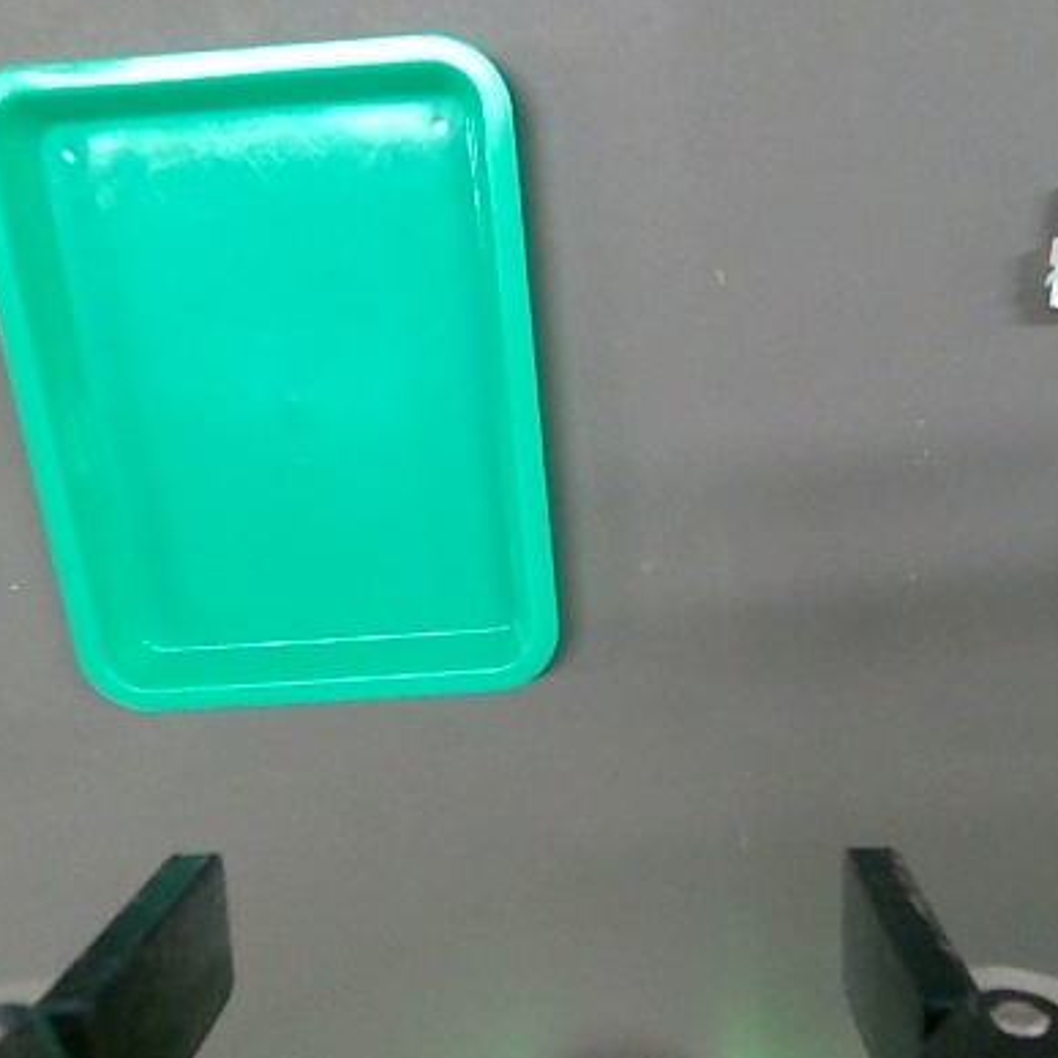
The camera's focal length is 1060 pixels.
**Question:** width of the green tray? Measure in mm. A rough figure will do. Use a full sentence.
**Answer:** From the image, the width of the green tray is estimated at 261 mm.

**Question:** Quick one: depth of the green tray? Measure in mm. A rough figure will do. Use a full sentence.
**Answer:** The green tray is at a depth of 536 mm.

